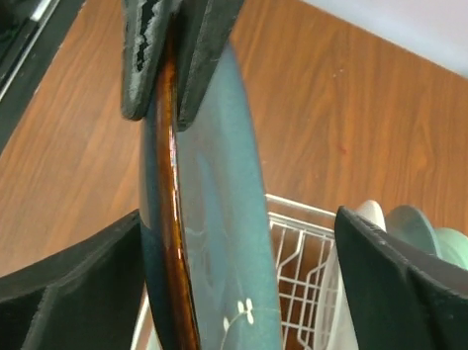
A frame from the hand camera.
**Question:** Could you work out how far sideways the hand needs to shift to line up with the dish rack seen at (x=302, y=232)?
a. right 7.0 centimetres
b. left 7.0 centimetres
**Answer:** a

**Question:** I want to know how far the dish rack is from the camera.
a. 107.1 centimetres
b. 48.7 centimetres
c. 22.2 centimetres
**Answer:** b

